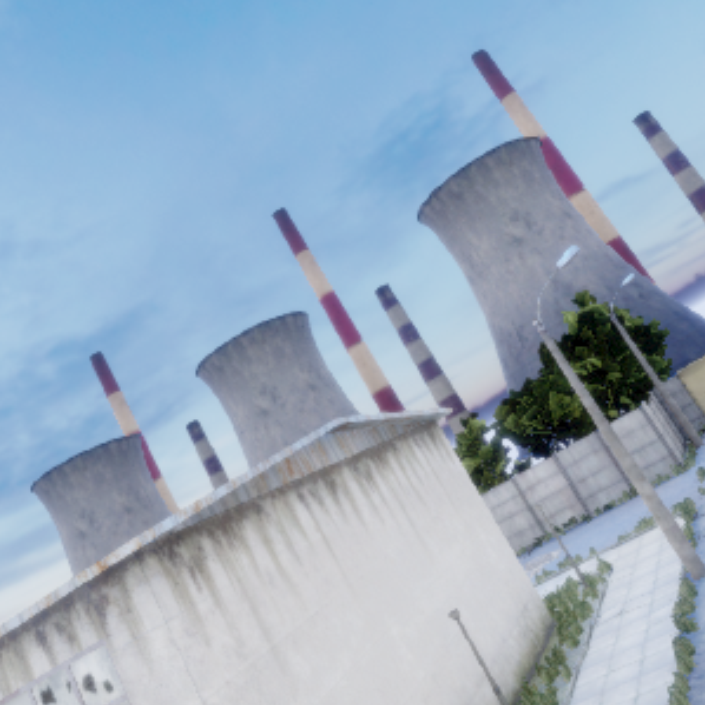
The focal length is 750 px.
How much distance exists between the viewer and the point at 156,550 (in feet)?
45.5

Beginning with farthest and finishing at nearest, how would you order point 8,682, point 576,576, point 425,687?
1. point 576,576
2. point 425,687
3. point 8,682

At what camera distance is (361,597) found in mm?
18294

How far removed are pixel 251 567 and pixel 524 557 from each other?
2912 cm

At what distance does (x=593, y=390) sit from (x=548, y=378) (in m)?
3.99

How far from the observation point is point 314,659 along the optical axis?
15812 millimetres

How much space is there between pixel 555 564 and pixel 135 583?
26.7m

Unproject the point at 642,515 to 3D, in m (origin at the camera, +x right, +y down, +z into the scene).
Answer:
(13.29, 7.34, 35.38)

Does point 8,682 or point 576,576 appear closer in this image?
point 8,682

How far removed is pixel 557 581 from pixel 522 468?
13407 millimetres

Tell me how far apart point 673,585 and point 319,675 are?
1322 centimetres

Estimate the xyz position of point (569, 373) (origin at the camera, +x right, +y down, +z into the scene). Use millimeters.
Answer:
(6923, 616, 24204)

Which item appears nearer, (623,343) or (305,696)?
(305,696)

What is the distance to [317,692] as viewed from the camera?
15.4 meters

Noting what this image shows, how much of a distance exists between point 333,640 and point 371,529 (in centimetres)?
407

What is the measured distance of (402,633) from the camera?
61.9ft

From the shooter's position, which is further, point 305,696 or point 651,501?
point 651,501

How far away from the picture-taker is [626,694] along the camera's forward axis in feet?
60.5

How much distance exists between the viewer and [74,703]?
213 ft

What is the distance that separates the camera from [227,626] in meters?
14.3

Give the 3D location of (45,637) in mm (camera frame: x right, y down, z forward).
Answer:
(-5598, 5154, 14386)

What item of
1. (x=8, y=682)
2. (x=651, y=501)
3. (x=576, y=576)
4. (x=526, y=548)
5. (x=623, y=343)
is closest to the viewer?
(x=8, y=682)

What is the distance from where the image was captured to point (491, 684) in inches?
764
